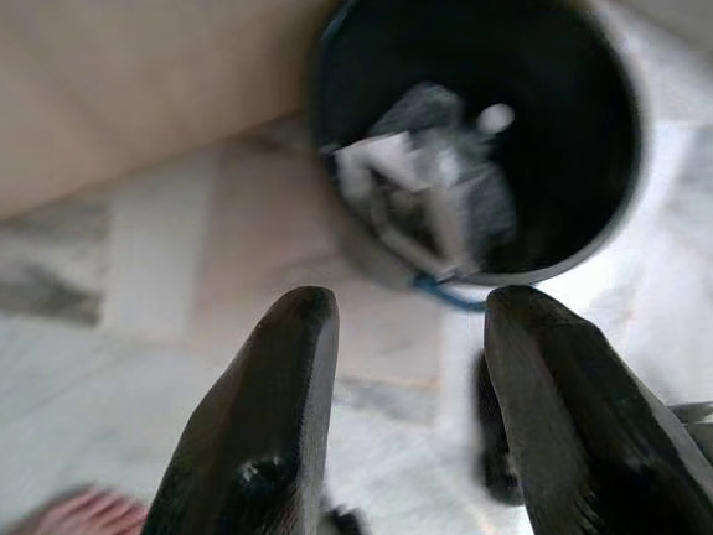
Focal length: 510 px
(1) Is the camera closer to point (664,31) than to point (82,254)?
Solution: no
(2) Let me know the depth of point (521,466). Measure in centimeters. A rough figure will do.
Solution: around 8 centimetres
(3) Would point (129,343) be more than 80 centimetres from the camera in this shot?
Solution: no
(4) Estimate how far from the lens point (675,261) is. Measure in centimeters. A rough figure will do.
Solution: around 71 centimetres
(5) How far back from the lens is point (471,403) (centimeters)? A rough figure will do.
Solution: around 64 centimetres
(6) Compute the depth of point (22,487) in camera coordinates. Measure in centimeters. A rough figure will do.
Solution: around 58 centimetres
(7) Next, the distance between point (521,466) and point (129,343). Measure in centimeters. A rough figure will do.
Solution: around 62 centimetres
